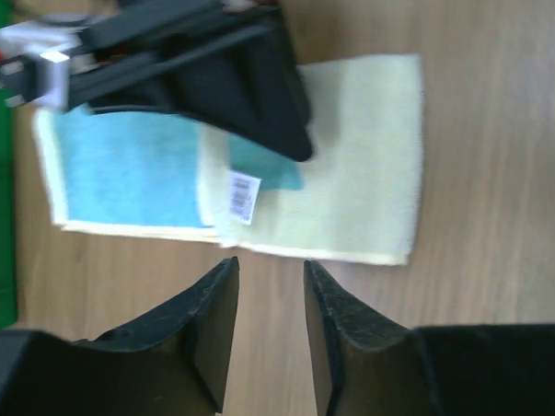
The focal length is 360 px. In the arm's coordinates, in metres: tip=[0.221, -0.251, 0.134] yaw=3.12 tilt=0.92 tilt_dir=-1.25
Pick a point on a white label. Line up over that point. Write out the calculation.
White label: at (244, 196)
Spot straight below the gripper: (342, 241)
Error right in the image ~ -0.071 m
Error up in the image ~ 0.033 m
Image right, in the arm's axes = (cos(yaw), sin(yaw)) = (cos(3.12), sin(3.12)) = (-1.000, 0.022)
Image up, in the arm's axes = (-sin(yaw), cos(yaw)) = (-0.022, -1.000)
Move = error right * image right + error up * image up = -0.071 * (-1.000, 0.022) + 0.033 * (-0.022, -1.000) = (0.070, -0.035) m
Target = tip + move = (0.221, -0.251) + (0.070, -0.035) = (0.291, -0.286) m
Length of the move = sqrt(0.070**2 + (-0.035)**2) = 0.078 m
Lined up already (within 0.02 m)? 0.078 >= 0.02, so no
